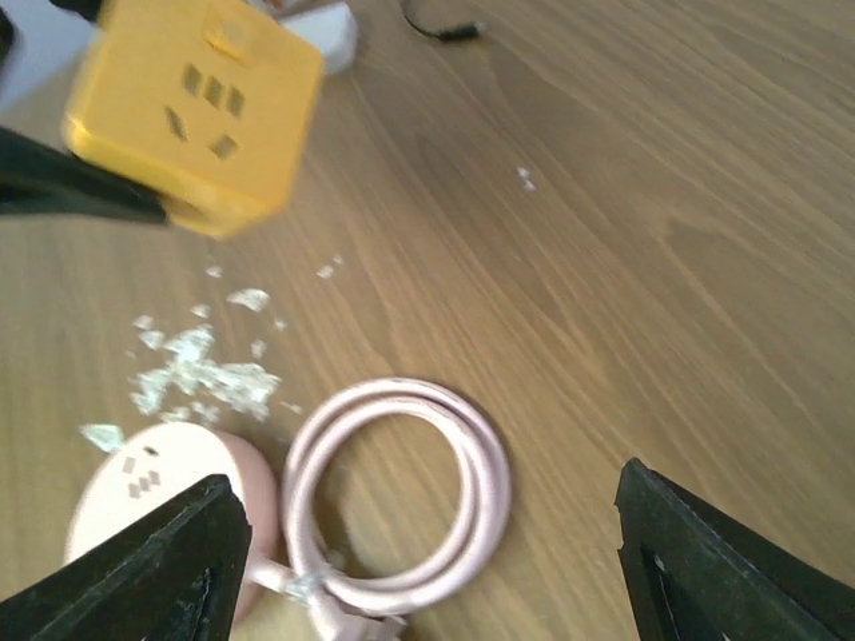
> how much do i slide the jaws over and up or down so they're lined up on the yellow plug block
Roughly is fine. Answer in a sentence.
For a straight-on approach to the yellow plug block, shift the end effector 67 mm to the left and 65 mm up.
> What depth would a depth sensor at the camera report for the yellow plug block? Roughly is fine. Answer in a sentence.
In camera coordinates, the yellow plug block has a depth of 147 mm.
